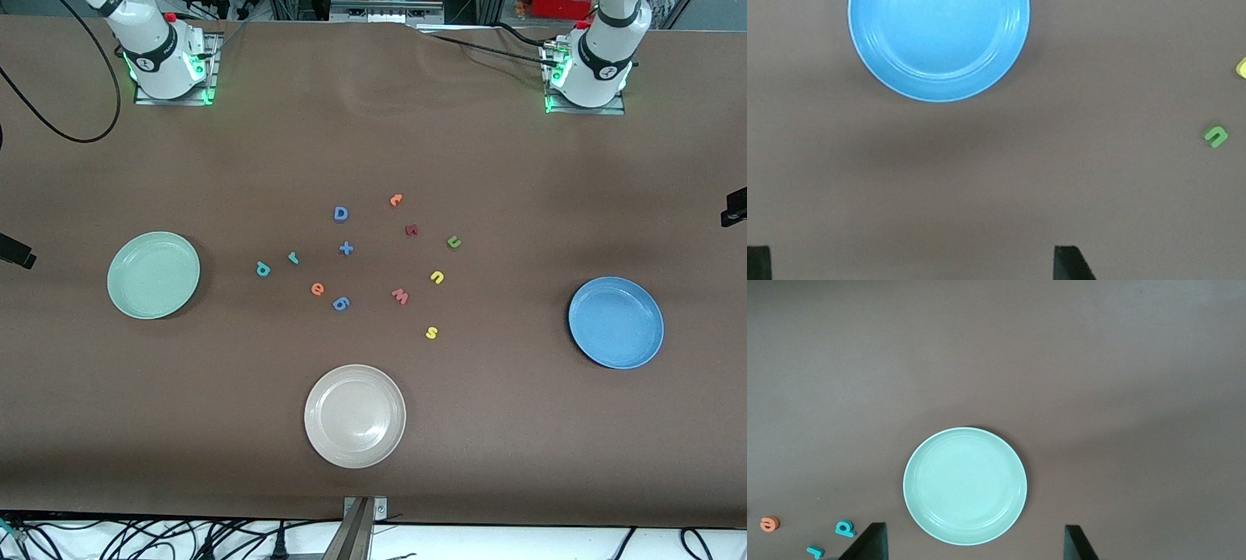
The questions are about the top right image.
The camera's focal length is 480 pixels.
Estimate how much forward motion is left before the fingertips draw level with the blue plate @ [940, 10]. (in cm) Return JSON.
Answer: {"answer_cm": 38.6}
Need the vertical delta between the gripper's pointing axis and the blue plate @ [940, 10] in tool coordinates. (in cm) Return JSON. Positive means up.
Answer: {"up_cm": 10.1}
